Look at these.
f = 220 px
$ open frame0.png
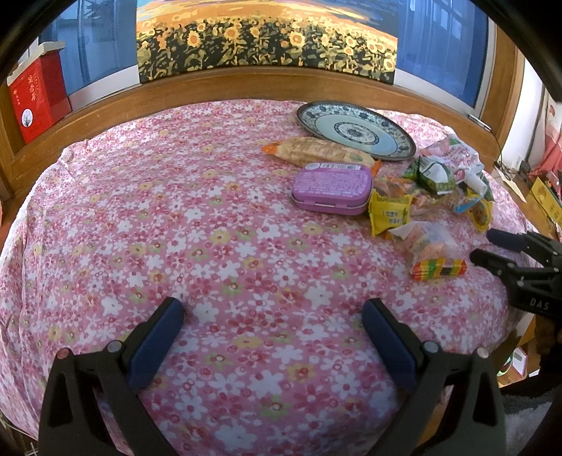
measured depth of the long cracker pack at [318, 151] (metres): 0.175
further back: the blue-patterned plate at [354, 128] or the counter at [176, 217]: blue-patterned plate
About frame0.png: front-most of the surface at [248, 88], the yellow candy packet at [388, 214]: yellow candy packet at [388, 214]
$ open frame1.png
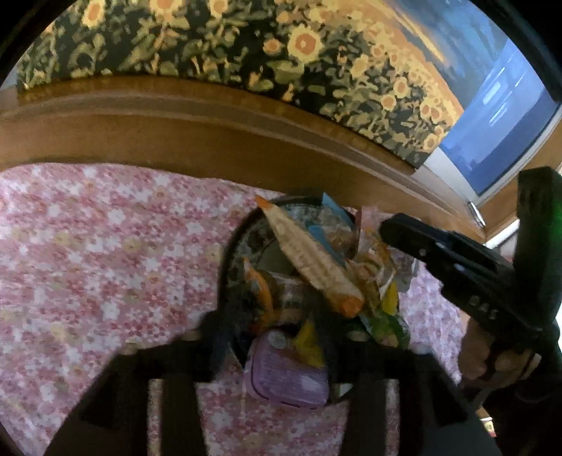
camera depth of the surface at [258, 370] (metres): 0.100
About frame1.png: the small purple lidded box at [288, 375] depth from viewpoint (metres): 0.103
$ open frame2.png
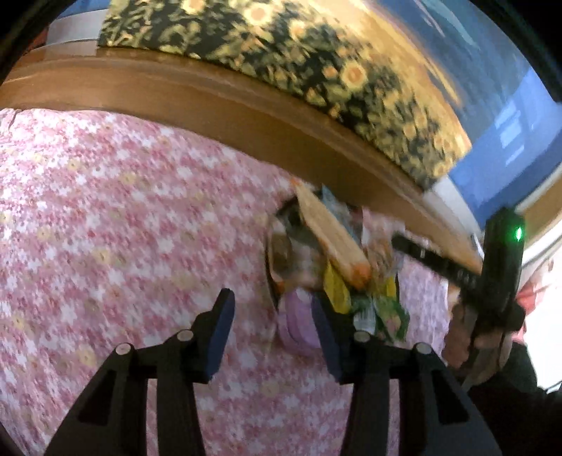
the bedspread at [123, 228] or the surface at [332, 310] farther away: bedspread at [123, 228]
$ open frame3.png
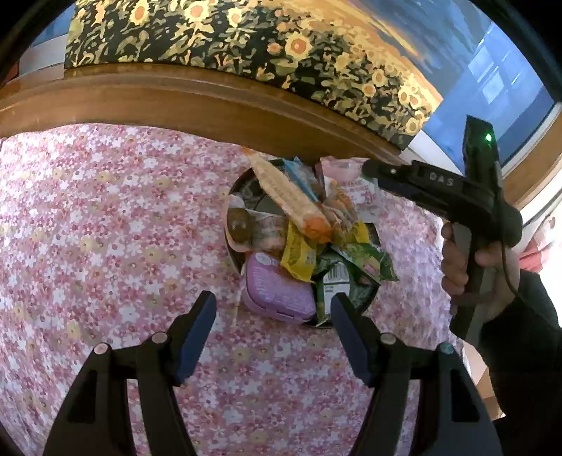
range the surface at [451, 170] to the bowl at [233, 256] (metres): 0.555
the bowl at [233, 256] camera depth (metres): 0.156
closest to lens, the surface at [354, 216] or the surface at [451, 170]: surface at [354, 216]
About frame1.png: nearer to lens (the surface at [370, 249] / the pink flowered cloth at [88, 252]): pink flowered cloth at [88, 252]
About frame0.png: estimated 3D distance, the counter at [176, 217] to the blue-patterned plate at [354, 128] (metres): 0.277
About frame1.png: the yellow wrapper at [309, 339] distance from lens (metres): 0.116
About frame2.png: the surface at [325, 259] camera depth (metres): 0.171
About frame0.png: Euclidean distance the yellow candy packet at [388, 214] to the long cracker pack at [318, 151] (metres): 0.084
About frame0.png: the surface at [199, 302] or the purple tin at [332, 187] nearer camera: surface at [199, 302]
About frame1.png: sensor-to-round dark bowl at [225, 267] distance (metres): 0.136
